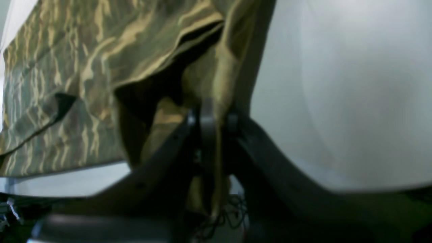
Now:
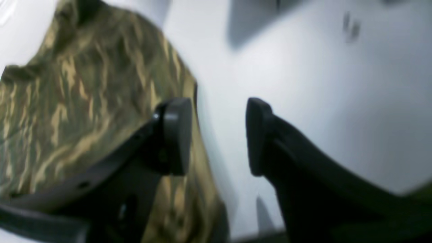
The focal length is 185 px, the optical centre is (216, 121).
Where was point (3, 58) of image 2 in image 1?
out of view
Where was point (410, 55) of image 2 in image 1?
out of view
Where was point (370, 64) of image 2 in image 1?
out of view
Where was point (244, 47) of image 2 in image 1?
out of view
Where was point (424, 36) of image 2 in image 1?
out of view
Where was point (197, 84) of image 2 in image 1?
out of view
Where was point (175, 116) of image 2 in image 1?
moved
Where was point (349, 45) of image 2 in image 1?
out of view
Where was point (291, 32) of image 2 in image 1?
out of view
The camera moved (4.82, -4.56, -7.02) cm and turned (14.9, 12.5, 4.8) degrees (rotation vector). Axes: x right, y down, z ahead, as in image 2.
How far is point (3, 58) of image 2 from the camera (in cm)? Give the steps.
In image 1: out of view, so can't triangulate
Depth ≈ 35.7 cm
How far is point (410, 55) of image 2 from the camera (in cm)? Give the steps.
In image 1: out of view, so can't triangulate
Depth ≈ 18.0 cm
